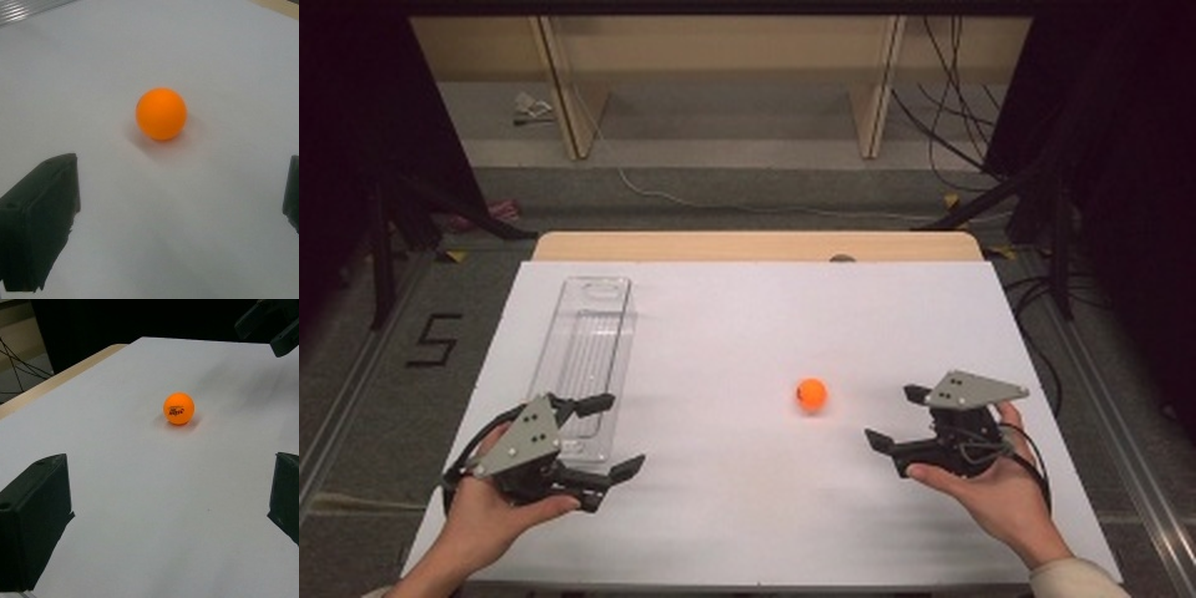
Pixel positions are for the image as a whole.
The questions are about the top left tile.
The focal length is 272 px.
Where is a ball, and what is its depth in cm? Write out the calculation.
Pixel: (161, 113)
Edge pixels: (161, 88), (161, 141)
Span in the image = 141 - 88 = 53 px
Physical span ≈ 4.1 cm
Depth = focal length * physical span / span in the image = 272 * 4.1 / 53 = 21.0 cm
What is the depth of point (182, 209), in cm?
19.0
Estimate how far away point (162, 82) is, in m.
0.275
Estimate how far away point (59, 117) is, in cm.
24.3
